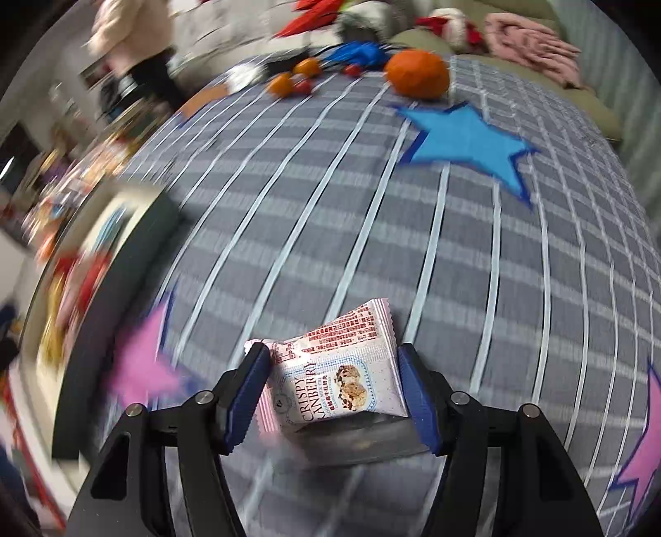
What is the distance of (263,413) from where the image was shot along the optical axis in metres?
0.108

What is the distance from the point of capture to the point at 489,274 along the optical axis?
0.430 feet

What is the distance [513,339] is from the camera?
0.373 ft

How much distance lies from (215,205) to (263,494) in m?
0.205

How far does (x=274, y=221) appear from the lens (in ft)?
0.551

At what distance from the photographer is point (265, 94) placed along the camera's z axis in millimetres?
277

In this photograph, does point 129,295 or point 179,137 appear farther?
point 179,137

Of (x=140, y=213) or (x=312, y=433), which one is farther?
(x=140, y=213)

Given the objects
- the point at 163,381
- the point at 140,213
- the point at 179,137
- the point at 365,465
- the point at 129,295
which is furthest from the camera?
the point at 179,137

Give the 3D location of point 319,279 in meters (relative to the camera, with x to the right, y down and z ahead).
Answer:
(-0.008, -0.002, 0.145)

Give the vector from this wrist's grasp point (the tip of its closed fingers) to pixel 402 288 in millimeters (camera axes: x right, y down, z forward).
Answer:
(37, -33, 6)

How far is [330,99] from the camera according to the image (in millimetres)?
240

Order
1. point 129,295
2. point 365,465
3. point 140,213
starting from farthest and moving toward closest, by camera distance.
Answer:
point 140,213, point 129,295, point 365,465

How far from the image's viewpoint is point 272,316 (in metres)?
0.139

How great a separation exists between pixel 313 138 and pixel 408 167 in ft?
0.303

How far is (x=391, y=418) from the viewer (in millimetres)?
106

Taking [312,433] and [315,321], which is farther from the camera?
[315,321]

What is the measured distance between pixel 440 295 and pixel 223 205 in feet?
0.557

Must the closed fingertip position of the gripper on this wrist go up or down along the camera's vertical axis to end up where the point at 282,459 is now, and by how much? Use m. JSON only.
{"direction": "down", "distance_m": 0.054}

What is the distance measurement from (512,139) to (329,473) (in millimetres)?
316

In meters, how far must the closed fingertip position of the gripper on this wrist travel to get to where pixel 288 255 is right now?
0.064

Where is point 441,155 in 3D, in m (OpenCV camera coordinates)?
(0.089, -0.105, 0.178)

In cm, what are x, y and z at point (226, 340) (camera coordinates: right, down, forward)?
(-6.2, 3.4, 13.7)

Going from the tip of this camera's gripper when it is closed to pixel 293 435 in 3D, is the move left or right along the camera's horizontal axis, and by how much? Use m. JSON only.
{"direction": "left", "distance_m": 0.021}

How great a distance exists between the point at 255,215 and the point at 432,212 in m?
0.123

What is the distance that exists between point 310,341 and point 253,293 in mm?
55

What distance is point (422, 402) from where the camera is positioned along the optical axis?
0.073 m
